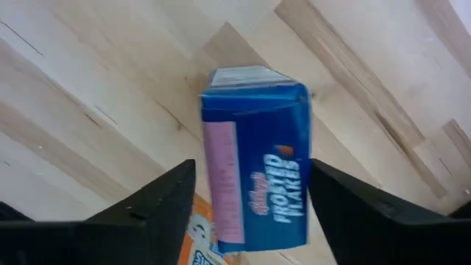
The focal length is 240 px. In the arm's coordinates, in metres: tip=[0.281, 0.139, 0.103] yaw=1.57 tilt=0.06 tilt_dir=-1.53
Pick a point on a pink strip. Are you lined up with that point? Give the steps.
Pink strip: at (219, 131)
Going straight down, the gripper lands at: (257, 171)
Offset right in the image ≈ -0.015 m
Offset up in the image ≈ 0.023 m
Image right, in the arm's axes = (cos(yaw), sin(yaw)) = (cos(1.57), sin(1.57)) = (0.001, 1.000)
Image up, in the arm's axes = (-sin(yaw), cos(yaw)) = (-1.000, 0.001)
Move = offset right · image right + offset up · image up = -0.015 · (0.001, 1.000) + 0.023 · (-1.000, 0.001) = (-0.023, -0.015) m
New position = tip + move = (0.281, 0.139) + (-0.023, -0.015) = (0.258, 0.124) m
Distance to move = √((-0.023)² + (-0.015)²) = 0.027 m
Lined up (within 0.02 m)? 0.027 ≥ 0.02, so no
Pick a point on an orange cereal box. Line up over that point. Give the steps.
Orange cereal box: at (200, 253)
Going straight down, the gripper lands at: (257, 171)
Offset right in the image ≈ -0.038 m
Offset up in the image ≈ -0.096 m
Image right, in the arm's axes = (cos(yaw), sin(yaw)) = (cos(1.57), sin(1.57)) = (0.001, 1.000)
Image up, in the arm's axes = (-sin(yaw), cos(yaw)) = (-1.000, 0.001)
Move = offset right · image right + offset up · image up = -0.038 · (0.001, 1.000) + (-0.096) · (-1.000, 0.001) = (0.096, -0.038) m
New position = tip + move = (0.281, 0.139) + (0.096, -0.038) = (0.377, 0.101) m
Distance to move = √(0.096² + (-0.038)²) = 0.103 m
Lined up already (within 0.02 m)? 0.103 ≥ 0.02, so no
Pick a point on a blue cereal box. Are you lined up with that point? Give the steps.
Blue cereal box: at (255, 104)
Going straight down, the gripper lands at: (257, 171)
Offset right in the image ≈ -0.002 m
Offset up in the image ≈ 0.033 m
Image right, in the arm's axes = (cos(yaw), sin(yaw)) = (cos(1.57), sin(1.57)) = (0.001, 1.000)
Image up, in the arm's axes = (-sin(yaw), cos(yaw)) = (-1.000, 0.001)
Move = offset right · image right + offset up · image up = -0.002 · (0.001, 1.000) + 0.033 · (-1.000, 0.001) = (-0.033, -0.002) m
New position = tip + move = (0.281, 0.139) + (-0.033, -0.002) = (0.248, 0.137) m
Distance to move = √((-0.033)² + (-0.002)²) = 0.033 m
Lined up (within 0.02 m)? 0.033 ≥ 0.02, so no
